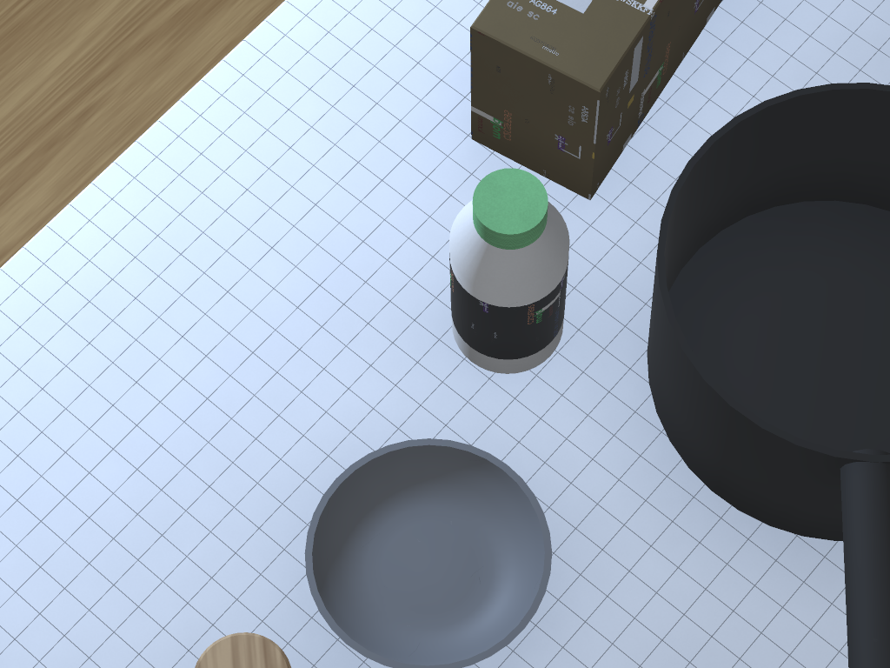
- Along the viewing direction, how far away is the bottle near [508, 273]? (in centimeters) Reply in plain English.
- From the lens, the bottle near [508, 273] is about 86.6cm away.
- Along the viewing direction, how far away is the bowl near [428, 555]? (in centimeters) Reply in plain English.
- From the lens, the bowl near [428, 555] is about 90.3cm away.
- Along the viewing direction, how far away is the spot at pixel [175, 620]? (in centimeters) Reply in plain English.
- From the lens, the spot at pixel [175, 620] is about 89.6cm away.
- Along the viewing direction, how far away is the spot at pixel [746, 192]? (in centimeters) Reply in plain English.
- From the lens, the spot at pixel [746, 192] is about 94.7cm away.
- Along the viewing direction, how far away is the spot at pixel [39, 8]? (in centimeters) Reply in plain English.
- From the lens, the spot at pixel [39, 8] is about 200.1cm away.
- Along the viewing direction, how far away is the spot at pixel [741, 464]? (in centimeters) Reply in plain English.
- From the lens, the spot at pixel [741, 464] is about 87.0cm away.
- Report the depth value at the spot at pixel [776, 374]. (in centimeters) Reply in plain English.
- Looking through the camera, the spot at pixel [776, 374] is about 93.6cm away.
- In this image, is the spot at pixel [644, 556] over 50cm away from the camera? (yes/no)
- Yes.
